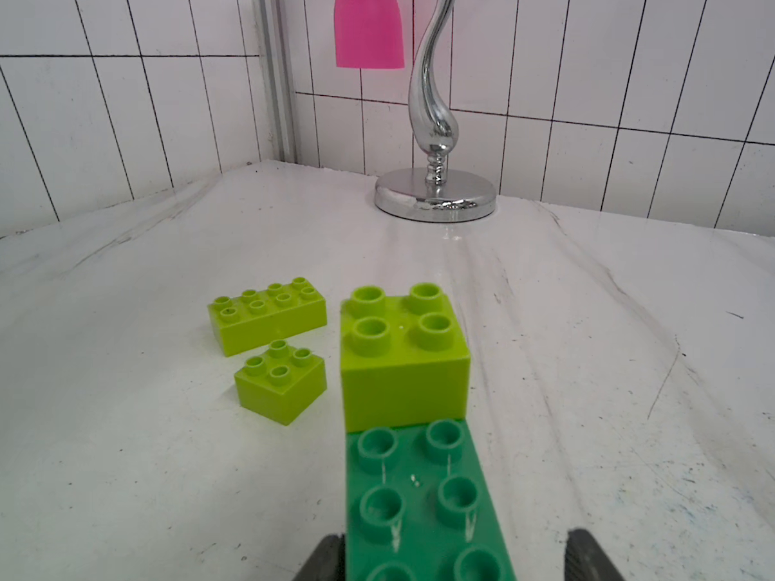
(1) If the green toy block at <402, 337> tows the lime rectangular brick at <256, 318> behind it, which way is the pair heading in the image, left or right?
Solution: right
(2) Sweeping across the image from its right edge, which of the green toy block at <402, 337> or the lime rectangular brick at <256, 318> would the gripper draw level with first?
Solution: the green toy block
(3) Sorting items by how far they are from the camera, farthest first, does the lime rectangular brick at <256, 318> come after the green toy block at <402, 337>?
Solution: no
